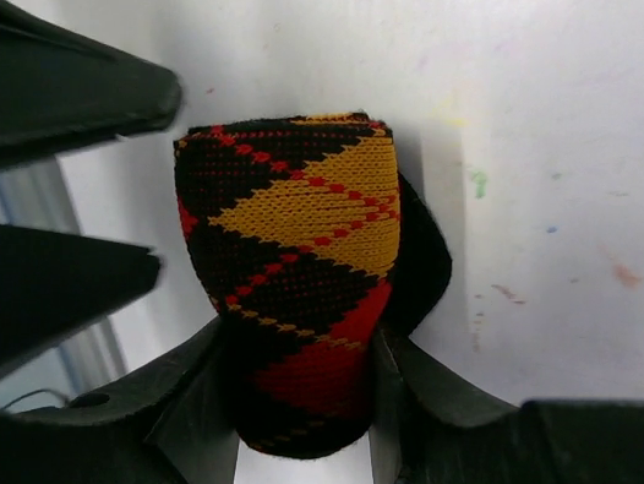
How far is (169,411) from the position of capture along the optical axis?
0.070m

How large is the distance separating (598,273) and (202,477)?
95mm

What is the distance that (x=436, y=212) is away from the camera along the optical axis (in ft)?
0.422

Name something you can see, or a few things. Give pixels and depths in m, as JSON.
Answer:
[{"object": "rolled black-orange argyle sock", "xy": [290, 267], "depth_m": 0.103}]

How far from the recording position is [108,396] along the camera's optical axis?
0.077 m

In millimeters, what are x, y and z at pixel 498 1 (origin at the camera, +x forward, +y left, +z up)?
(102, -37, 51)

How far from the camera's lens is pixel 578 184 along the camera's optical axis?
0.105 meters

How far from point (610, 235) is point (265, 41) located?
105 millimetres

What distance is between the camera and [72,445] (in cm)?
4.7

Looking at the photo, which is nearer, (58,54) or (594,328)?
(58,54)

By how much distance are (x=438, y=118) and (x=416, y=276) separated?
0.137 ft

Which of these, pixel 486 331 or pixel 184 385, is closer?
pixel 184 385

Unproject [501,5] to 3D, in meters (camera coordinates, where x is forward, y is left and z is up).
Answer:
(0.102, -0.038, 0.050)

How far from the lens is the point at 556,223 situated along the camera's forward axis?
11.1cm

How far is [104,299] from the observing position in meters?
0.146

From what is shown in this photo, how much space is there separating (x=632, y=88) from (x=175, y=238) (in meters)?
0.169

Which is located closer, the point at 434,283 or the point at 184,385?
the point at 184,385

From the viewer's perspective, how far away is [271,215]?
0.329 ft
